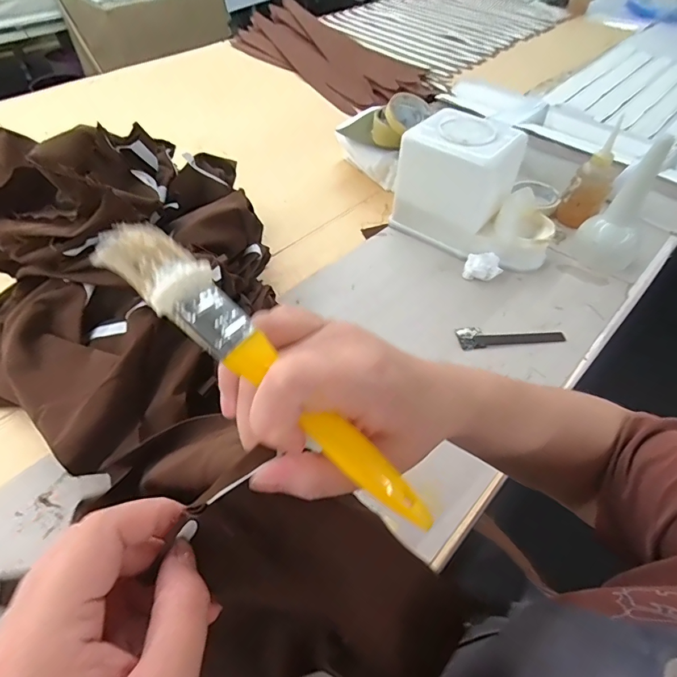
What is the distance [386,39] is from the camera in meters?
1.36

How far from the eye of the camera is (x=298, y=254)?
0.69m

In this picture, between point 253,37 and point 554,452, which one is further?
point 253,37

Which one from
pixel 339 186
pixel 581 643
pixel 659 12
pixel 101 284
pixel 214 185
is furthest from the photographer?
pixel 659 12

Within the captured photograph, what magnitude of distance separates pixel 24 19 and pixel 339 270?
198.2cm

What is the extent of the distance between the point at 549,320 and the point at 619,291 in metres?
0.14

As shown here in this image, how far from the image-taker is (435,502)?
438 millimetres

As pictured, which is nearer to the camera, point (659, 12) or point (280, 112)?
point (280, 112)

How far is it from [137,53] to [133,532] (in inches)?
93.21

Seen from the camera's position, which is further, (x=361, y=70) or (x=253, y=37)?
(x=253, y=37)

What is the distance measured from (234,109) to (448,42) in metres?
0.77

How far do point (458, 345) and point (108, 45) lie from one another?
1.75 meters

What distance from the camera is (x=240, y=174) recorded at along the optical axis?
2.876ft

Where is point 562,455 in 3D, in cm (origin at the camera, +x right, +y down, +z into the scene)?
(15.3, 8.0, 29.8)

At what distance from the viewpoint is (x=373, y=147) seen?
0.78 meters

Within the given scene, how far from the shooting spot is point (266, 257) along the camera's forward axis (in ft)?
2.08

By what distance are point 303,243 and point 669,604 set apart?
2.000ft

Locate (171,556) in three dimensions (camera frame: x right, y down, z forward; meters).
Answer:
(-0.068, 0.090, 0.179)

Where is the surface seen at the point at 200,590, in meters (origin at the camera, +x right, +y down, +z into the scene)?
(-0.054, 0.098, 0.170)

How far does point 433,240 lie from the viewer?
0.71 meters

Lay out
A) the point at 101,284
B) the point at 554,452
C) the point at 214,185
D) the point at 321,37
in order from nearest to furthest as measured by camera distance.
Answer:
the point at 554,452, the point at 101,284, the point at 214,185, the point at 321,37

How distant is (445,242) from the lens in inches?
27.73

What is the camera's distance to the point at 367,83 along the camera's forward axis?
1056 millimetres
